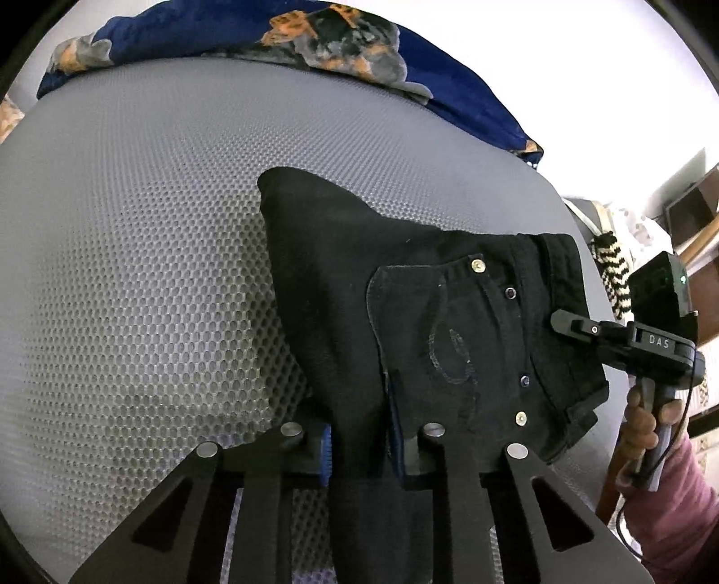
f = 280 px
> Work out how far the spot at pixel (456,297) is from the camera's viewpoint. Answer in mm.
Depth: 160 mm.
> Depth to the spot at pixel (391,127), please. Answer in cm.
28.8 cm or so.
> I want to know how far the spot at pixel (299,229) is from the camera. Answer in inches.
About 5.0 in.
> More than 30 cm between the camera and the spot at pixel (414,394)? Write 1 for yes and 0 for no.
0
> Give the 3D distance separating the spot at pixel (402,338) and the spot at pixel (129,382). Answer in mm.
It's about 142 mm.
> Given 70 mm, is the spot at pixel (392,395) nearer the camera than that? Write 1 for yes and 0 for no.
0
